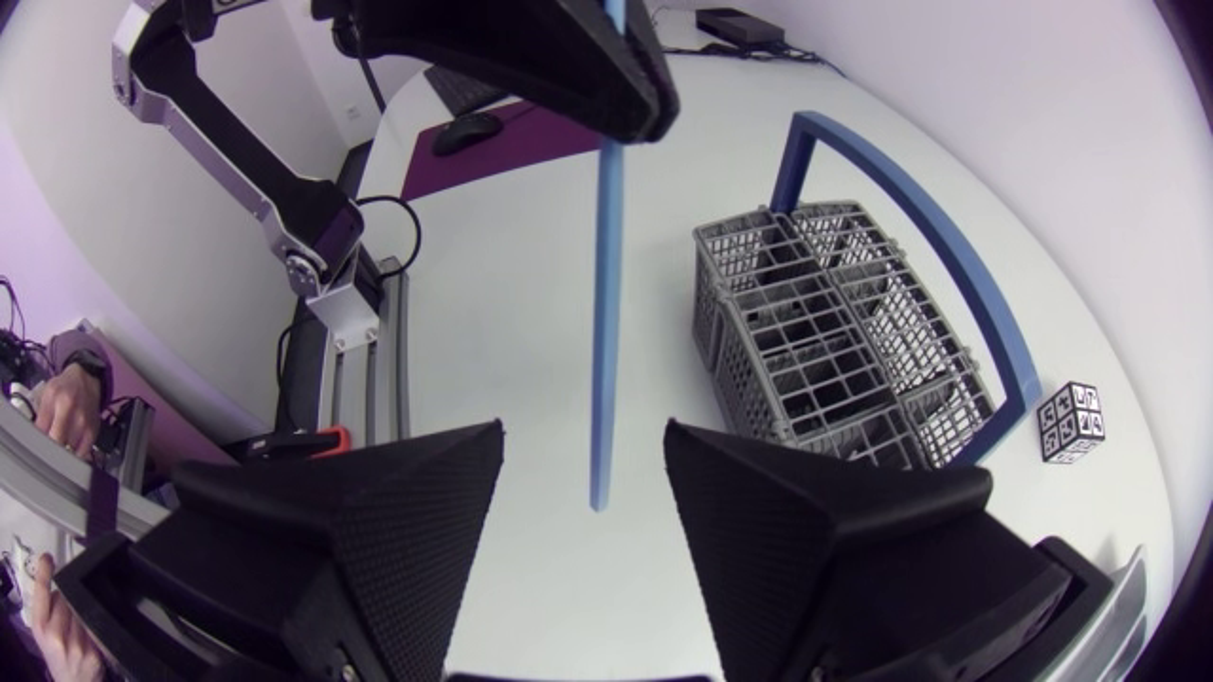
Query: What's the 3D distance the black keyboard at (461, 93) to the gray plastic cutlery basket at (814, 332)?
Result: Approximately 84 cm.
